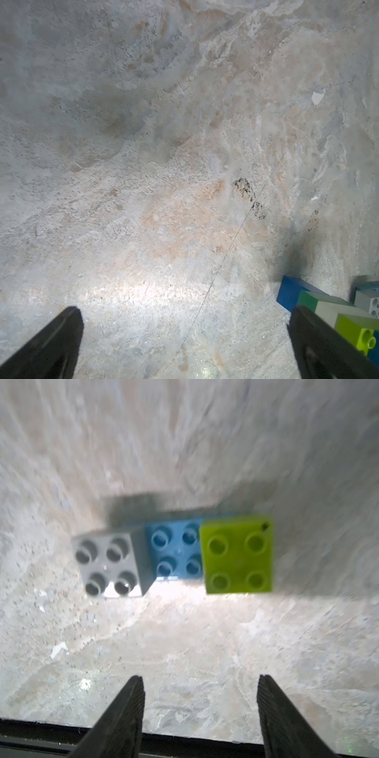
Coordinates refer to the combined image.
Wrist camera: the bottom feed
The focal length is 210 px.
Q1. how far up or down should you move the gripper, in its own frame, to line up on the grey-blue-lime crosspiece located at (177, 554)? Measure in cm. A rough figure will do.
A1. 4 up

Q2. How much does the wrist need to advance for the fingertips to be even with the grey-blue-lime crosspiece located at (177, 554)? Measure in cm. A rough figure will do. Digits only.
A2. 5

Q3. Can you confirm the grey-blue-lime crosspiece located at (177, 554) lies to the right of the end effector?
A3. no

